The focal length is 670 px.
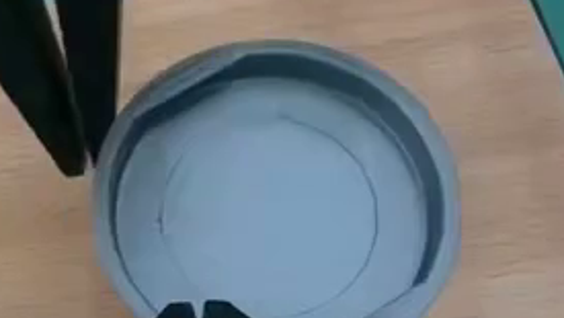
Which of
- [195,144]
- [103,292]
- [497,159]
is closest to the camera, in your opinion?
[195,144]

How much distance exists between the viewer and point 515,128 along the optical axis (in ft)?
0.647

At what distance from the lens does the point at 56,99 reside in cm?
11.9

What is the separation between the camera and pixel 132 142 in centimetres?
12.9

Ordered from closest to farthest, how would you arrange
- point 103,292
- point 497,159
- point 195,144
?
point 195,144, point 103,292, point 497,159

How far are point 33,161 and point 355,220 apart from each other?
9.5 cm

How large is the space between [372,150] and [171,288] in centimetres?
4.8

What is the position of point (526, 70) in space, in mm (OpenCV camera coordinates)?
(66, -24, 205)

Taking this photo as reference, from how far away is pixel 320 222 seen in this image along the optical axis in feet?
0.435

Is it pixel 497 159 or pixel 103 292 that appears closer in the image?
pixel 103 292

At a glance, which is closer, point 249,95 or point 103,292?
point 249,95

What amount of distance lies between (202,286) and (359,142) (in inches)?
1.65

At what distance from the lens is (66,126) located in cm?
12.2

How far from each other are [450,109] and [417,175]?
0.217ft

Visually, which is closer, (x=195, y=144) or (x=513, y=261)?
(x=195, y=144)

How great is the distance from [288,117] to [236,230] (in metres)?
0.025

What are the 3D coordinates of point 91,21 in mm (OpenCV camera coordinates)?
(-33, -24, 114)

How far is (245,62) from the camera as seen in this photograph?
0.133m

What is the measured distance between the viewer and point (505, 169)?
192 millimetres

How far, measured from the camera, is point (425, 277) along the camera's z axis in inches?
4.97

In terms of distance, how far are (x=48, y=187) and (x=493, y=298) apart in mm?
118

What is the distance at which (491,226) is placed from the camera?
0.605 feet

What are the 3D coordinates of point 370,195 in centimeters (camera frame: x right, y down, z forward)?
(1.6, 0.7, 13.5)
